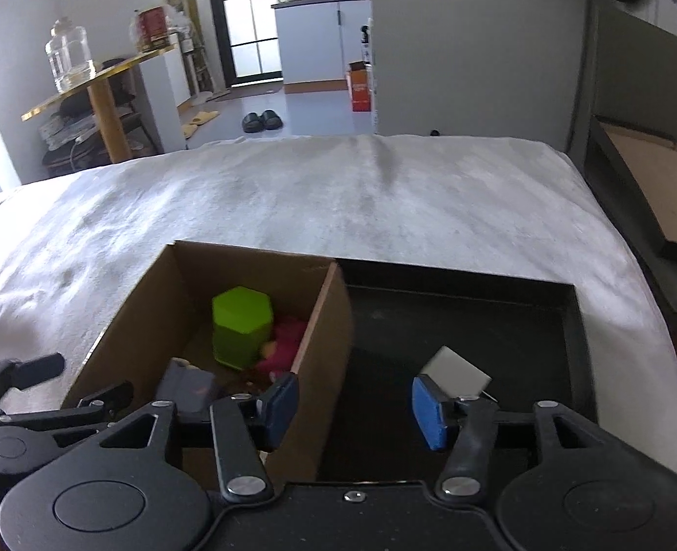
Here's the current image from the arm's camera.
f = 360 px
(1) Point to a black tray, then give the depth in cm.
Solution: (573, 342), 27.2 centimeters
(2) Point to a cardboard box, then give the depth in cm.
Solution: (325, 342), 22.6 centimeters
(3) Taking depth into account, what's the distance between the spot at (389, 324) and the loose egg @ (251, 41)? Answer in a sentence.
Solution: This photo doesn't show any loose egg.
(4) i need the depth for the spot at (291, 88)
Answer in a sentence.
Solution: The camera sees the spot at (291, 88) at a depth of 253.4 centimeters.
(5) How far is the spot at (371, 460) from where the picture was taken? Answer in a sentence.
Solution: The distance from the camera to the spot at (371, 460) comes out to 23.7 centimeters.
